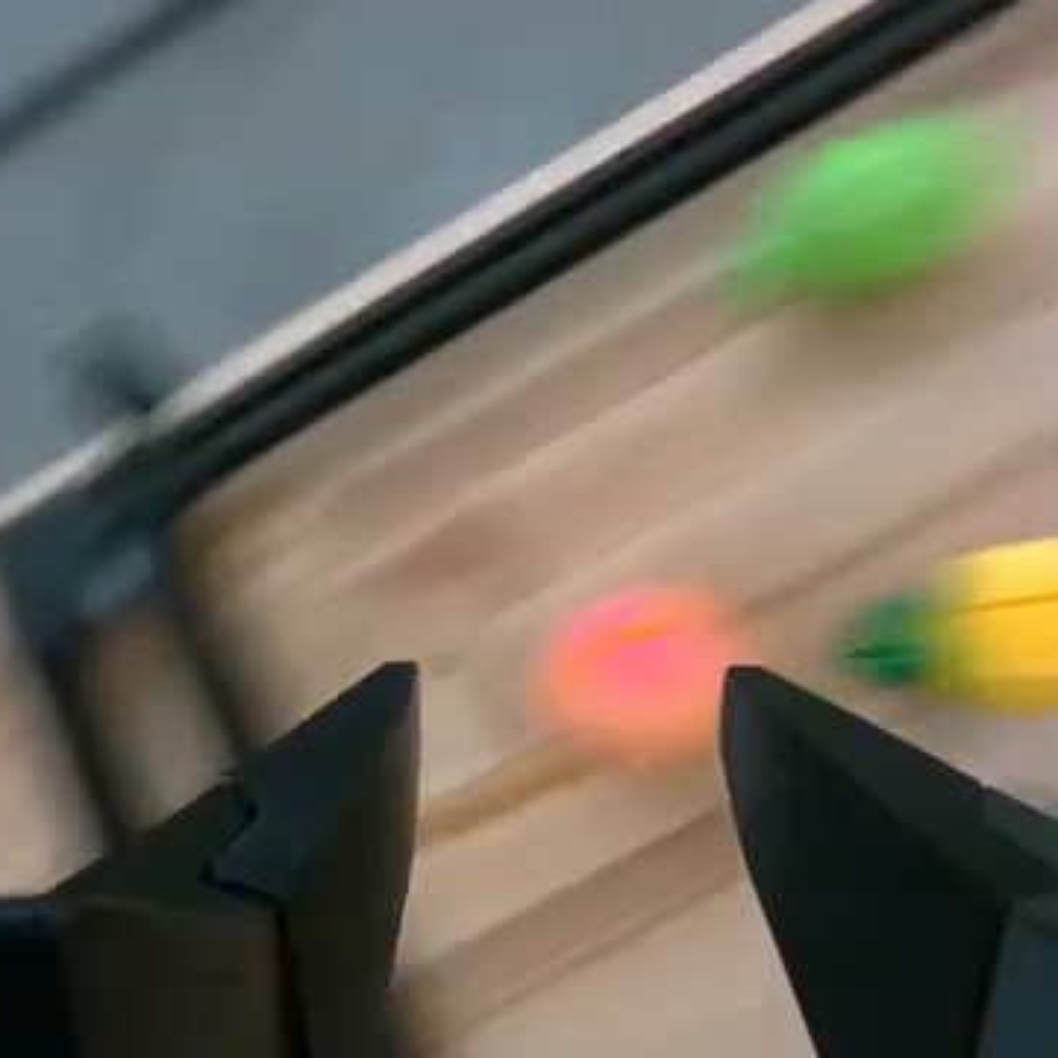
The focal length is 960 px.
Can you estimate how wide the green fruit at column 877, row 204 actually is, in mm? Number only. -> 47
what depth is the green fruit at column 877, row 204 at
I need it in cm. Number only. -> 27.4
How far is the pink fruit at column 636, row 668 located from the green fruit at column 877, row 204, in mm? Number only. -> 153
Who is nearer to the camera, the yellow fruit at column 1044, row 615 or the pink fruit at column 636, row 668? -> yellow fruit
